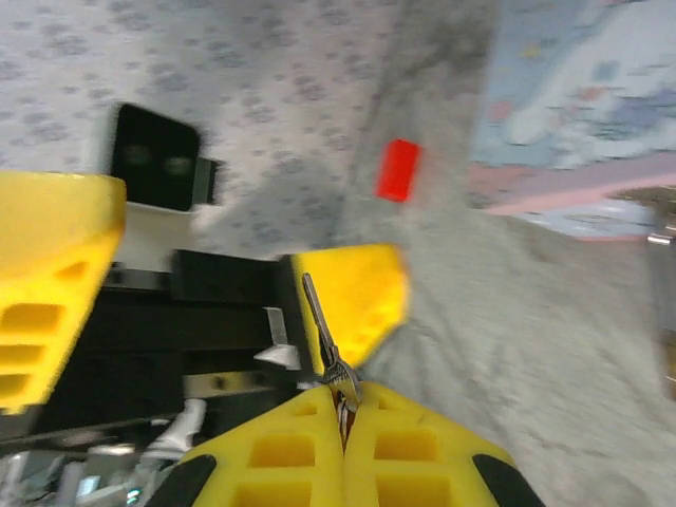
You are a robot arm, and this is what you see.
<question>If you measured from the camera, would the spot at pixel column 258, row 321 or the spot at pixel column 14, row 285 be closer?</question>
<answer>The spot at pixel column 14, row 285.</answer>
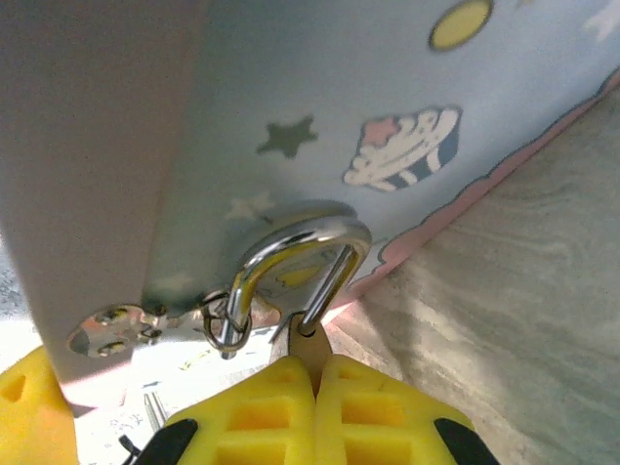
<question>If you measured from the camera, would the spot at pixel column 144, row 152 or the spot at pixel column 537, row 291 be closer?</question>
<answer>The spot at pixel column 144, row 152.</answer>
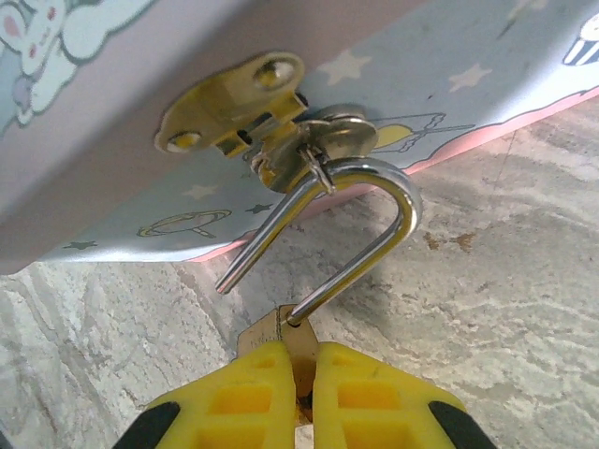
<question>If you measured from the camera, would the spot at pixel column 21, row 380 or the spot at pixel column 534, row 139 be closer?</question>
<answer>The spot at pixel column 534, row 139.</answer>
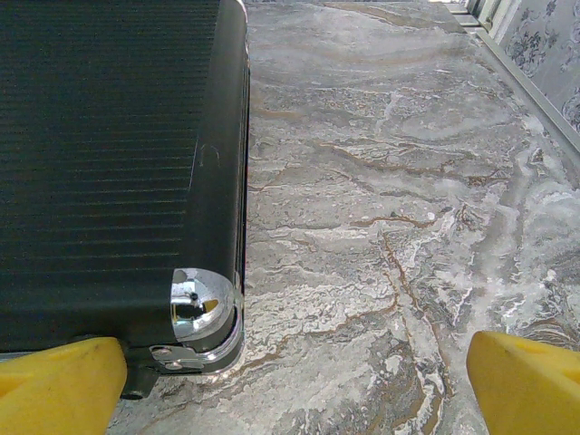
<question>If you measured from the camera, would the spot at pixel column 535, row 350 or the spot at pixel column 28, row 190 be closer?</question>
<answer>The spot at pixel column 535, row 350.</answer>
